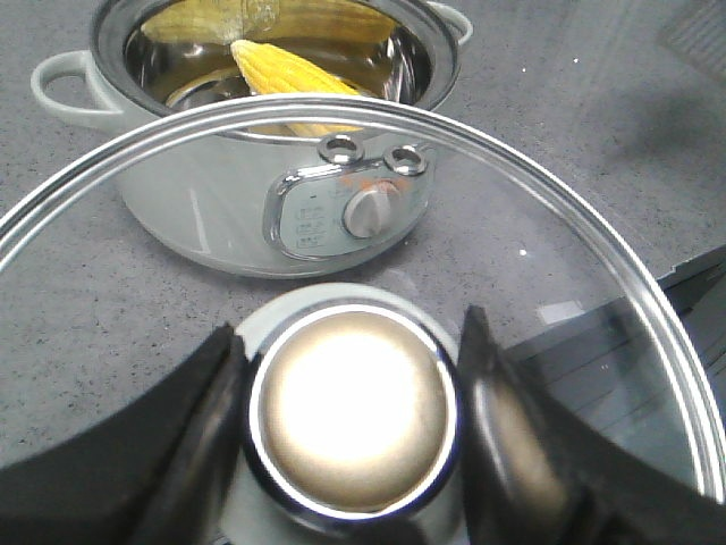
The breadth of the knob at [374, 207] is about 39 mm.
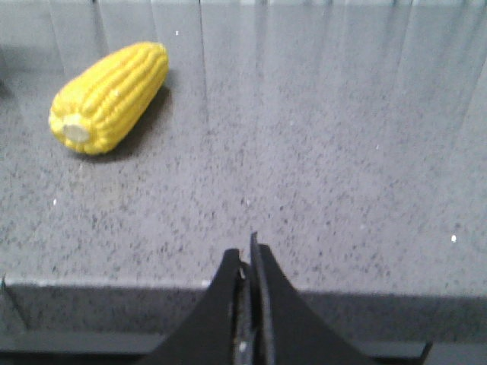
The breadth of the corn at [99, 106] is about 53 mm.
